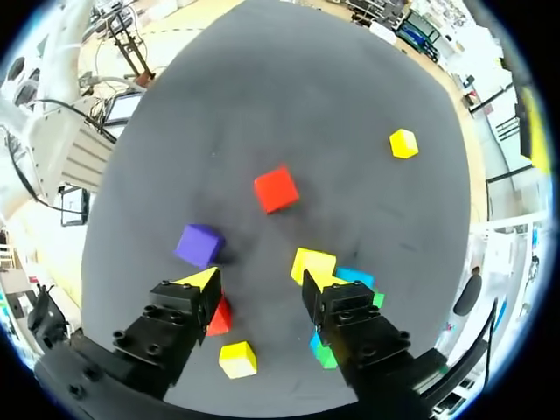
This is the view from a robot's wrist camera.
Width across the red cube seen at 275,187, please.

Around 3.3 cm, I'd say.

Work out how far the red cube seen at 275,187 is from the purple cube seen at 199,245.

8.1 cm or so.

